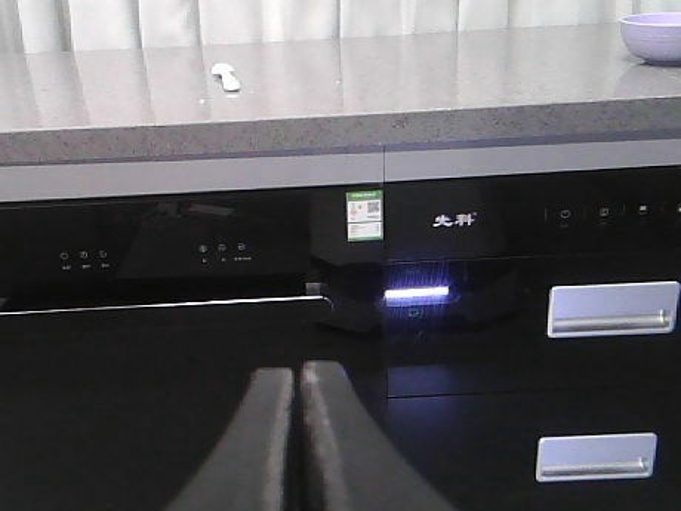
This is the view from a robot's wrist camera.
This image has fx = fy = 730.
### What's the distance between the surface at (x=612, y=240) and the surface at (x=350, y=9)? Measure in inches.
28.1

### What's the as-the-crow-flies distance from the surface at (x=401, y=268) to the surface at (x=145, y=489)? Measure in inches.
19.3

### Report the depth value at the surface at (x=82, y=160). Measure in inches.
33.5

